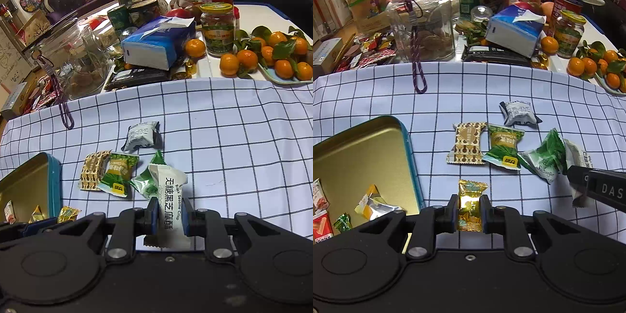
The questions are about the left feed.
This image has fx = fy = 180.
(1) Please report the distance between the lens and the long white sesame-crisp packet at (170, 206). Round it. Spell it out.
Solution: fourteen centimetres
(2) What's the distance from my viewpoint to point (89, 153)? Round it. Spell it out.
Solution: thirty-two centimetres
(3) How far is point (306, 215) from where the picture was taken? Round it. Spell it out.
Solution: sixteen centimetres
